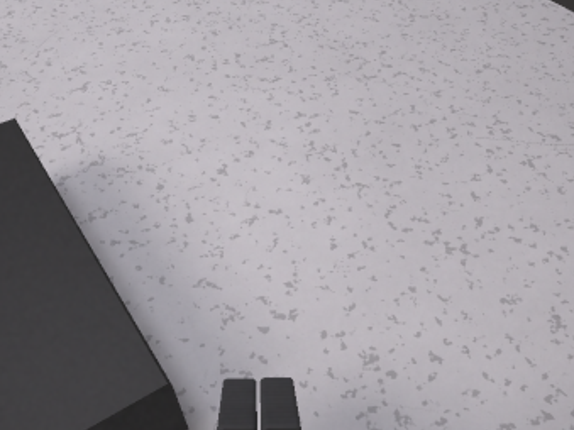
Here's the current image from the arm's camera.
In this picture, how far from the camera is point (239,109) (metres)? I'd say 0.246 metres.
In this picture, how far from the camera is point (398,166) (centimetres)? 21.8 centimetres.
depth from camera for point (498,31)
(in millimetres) Maybe 297 millimetres.
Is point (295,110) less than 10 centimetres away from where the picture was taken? No
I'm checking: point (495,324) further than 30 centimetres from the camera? No
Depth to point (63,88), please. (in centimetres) 25.8 centimetres or so.
